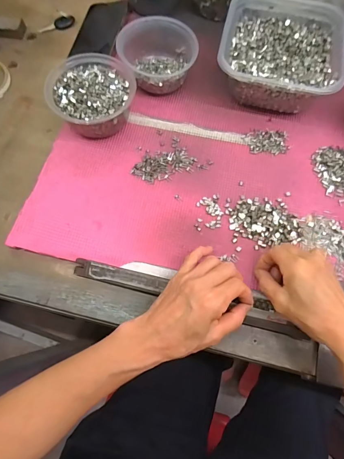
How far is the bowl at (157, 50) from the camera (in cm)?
47.2
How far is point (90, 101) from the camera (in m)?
0.42
